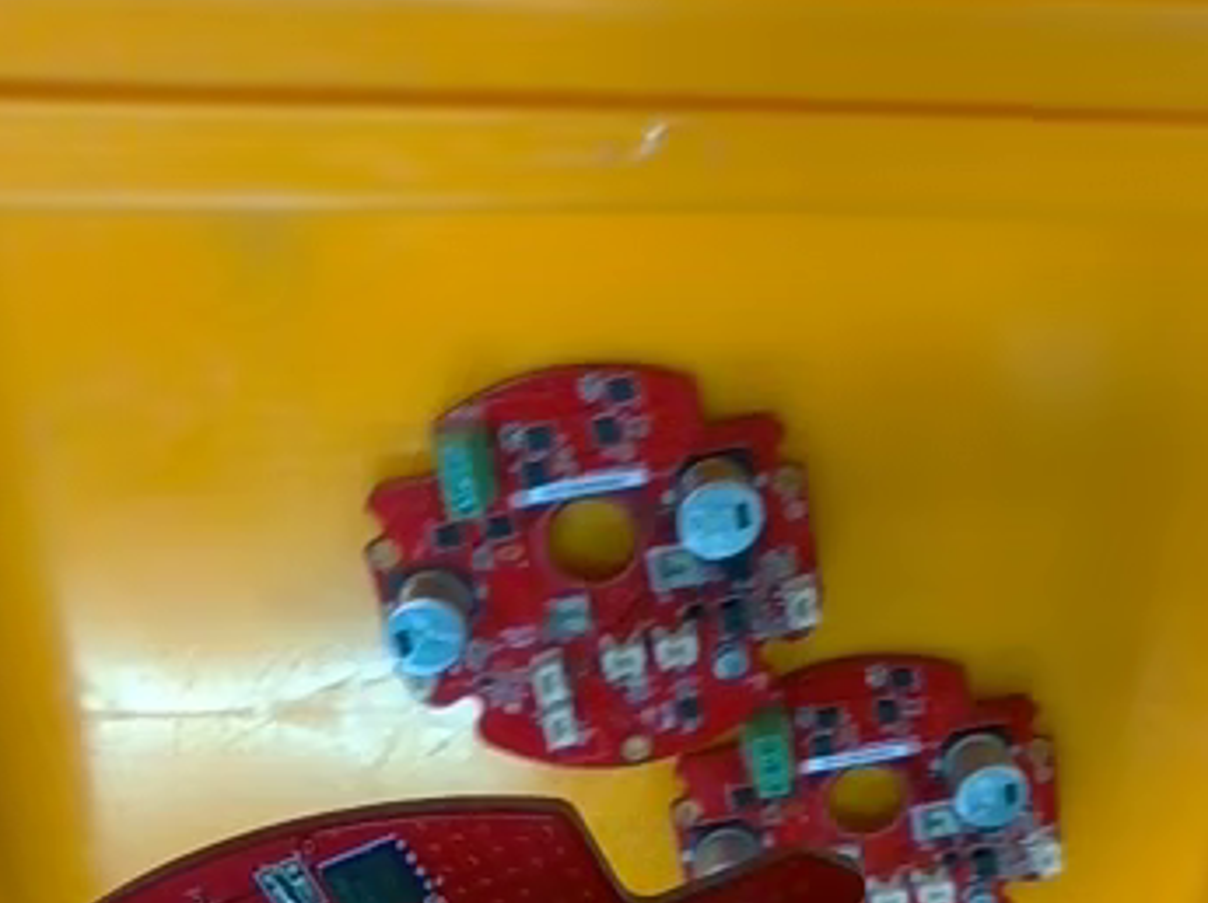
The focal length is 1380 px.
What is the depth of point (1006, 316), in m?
0.277
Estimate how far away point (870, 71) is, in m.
0.189
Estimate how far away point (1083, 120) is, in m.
0.195
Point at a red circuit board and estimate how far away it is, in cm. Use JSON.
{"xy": [667, 642], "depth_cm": 29.0}
